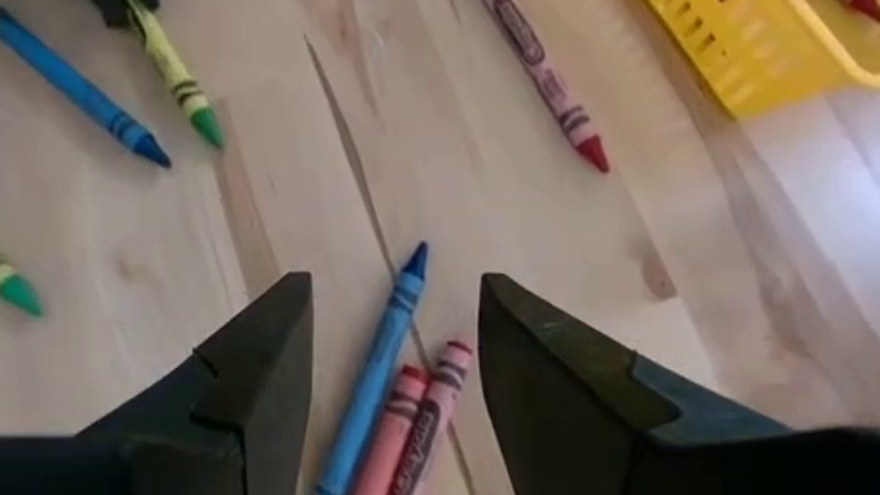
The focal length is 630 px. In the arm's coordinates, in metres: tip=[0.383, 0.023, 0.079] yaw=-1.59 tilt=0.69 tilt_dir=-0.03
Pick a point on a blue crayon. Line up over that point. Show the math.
Blue crayon: pixel (372, 370)
Going straight down, the gripper lands at: (382, 351)
Offset right in the image ≈ -0.003 m
Offset up in the image ≈ -0.006 m
Image right, in the arm's axes = (cos(yaw), sin(yaw)) = (cos(-1.59), sin(-1.59)) = (-0.019, -1.000)
Image up, in the arm's axes = (-sin(yaw), cos(yaw)) = (1.000, -0.019)
Move = offset right · image right + offset up · image up = -0.003 · (-0.019, -1.000) + (-0.006) · (1.000, -0.019) = (-0.006, 0.003) m
Target = tip + move = (0.383, 0.023) + (-0.006, 0.003) = (0.377, 0.026) m
Distance to move = √((-0.006)² + 0.003²) = 0.007 m
Lined up before the move (within 0.02 m)? 0.007 < 0.02, so yes
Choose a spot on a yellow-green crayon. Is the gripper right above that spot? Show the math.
Yellow-green crayon: pixel (153, 43)
Going straight down, the gripper lands at: (382, 351)
Offset right in the image ≈ -0.076 m
Offset up in the image ≈ 0.101 m
Image right, in the arm's axes = (cos(yaw), sin(yaw)) = (cos(-1.59), sin(-1.59)) = (-0.019, -1.000)
Image up, in the arm's axes = (-sin(yaw), cos(yaw)) = (1.000, -0.019)
Move = offset right · image right + offset up · image up = -0.076 · (-0.019, -1.000) + 0.101 · (1.000, -0.019) = (0.102, 0.074) m
Target = tip + move = (0.383, 0.023) + (0.102, 0.074) = (0.485, 0.097) m
Distance to move = √(0.102² + 0.074²) = 0.126 m
Lined up (within 0.02 m)? 0.126 ≥ 0.02, so no
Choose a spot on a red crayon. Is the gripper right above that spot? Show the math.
Red crayon: pixel (536, 52)
Going straight down, the gripper lands at: (382, 351)
Offset right in the image ≈ 0.055 m
Offset up in the image ≈ 0.101 m
Image right, in the arm's axes = (cos(yaw), sin(yaw)) = (cos(-1.59), sin(-1.59)) = (-0.019, -1.000)
Image up, in the arm's axes = (-sin(yaw), cos(yaw)) = (1.000, -0.019)
Move = offset right · image right + offset up · image up = 0.055 · (-0.019, -1.000) + 0.101 · (1.000, -0.019) = (0.100, -0.057) m
Target = tip + move = (0.383, 0.023) + (0.100, -0.057) = (0.483, -0.034) m
Distance to move = √(0.100² + (-0.057)²) = 0.115 m
Lined up (within 0.02 m)? 0.115 ≥ 0.02, so no
